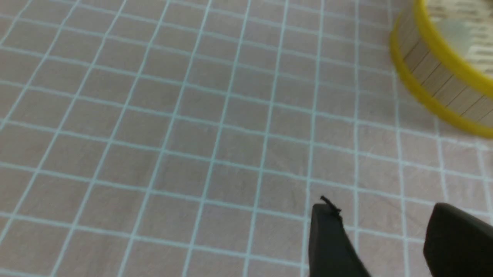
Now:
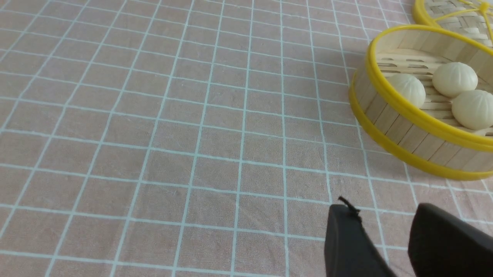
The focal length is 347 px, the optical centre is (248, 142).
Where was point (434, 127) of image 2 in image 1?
[476, 81]
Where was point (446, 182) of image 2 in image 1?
[474, 140]
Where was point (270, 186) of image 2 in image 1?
[297, 128]
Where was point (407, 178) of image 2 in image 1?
[436, 132]
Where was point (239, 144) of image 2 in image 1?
[269, 83]
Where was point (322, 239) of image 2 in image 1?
[342, 183]
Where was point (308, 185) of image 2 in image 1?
[334, 130]
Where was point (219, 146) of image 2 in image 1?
[249, 84]
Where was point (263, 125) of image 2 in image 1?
[295, 65]
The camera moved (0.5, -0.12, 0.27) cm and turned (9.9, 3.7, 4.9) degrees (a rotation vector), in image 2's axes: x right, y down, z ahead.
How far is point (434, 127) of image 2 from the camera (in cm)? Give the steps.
Same point in image 1: (476, 81)
Lens distortion: small
Corrected for the turn = (476, 81) rotated by (-9.9, -3.7, -4.9) degrees = (438, 126)
Disparity in x = 438 - 434 = 4 px, too small to triangulate
Depth ~ 36.9 cm
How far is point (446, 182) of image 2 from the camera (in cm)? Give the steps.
Same point in image 1: (474, 140)
Lens distortion: small
Corrected for the turn = (474, 140) rotated by (-9.9, -3.7, -4.9) degrees = (447, 181)
Disparity in x = 447 - 446 = 1 px, too small to triangulate
Depth ~ 40.5 cm
